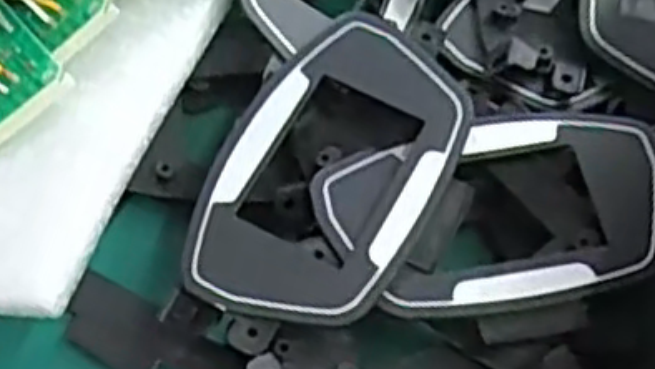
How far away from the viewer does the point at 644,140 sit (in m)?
0.318

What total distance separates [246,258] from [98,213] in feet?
0.143

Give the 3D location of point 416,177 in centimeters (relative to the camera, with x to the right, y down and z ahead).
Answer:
(2.6, -0.2, 30.5)

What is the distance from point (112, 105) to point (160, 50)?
26mm

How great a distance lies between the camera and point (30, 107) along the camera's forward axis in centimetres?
30.7

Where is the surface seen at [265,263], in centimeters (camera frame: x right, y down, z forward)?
(-1.8, 2.2, 29.5)

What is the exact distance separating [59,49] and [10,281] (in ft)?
0.271

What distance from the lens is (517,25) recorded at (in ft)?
1.132

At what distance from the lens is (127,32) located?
1.063 ft

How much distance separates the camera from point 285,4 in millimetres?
335

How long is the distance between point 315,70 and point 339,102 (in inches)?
0.53

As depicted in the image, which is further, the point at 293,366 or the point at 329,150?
the point at 329,150

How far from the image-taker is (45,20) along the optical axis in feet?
1.065

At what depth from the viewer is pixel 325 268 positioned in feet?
0.967

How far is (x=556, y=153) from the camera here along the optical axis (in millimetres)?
319

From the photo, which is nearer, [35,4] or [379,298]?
[379,298]

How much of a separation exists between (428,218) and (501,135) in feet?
0.128

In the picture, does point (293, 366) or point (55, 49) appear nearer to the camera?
point (293, 366)

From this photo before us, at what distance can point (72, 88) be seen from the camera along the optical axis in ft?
1.017

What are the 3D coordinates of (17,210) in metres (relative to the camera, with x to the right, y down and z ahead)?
(-0.086, 0.007, 0.286)

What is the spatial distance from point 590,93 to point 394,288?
0.311ft
